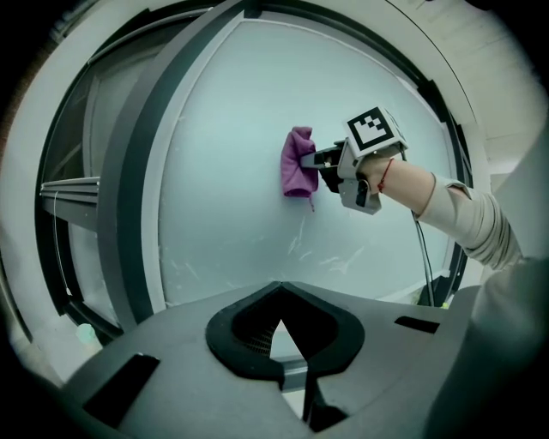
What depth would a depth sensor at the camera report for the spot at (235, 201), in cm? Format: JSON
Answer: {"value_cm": 27.4}
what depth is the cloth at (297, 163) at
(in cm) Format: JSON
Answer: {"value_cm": 25.5}
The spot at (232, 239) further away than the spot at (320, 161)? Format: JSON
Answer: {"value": true}
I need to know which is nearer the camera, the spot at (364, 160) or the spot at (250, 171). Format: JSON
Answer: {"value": "spot at (364, 160)"}
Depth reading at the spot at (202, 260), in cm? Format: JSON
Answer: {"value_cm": 27.1}
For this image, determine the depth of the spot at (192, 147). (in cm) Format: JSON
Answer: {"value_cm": 24.9}
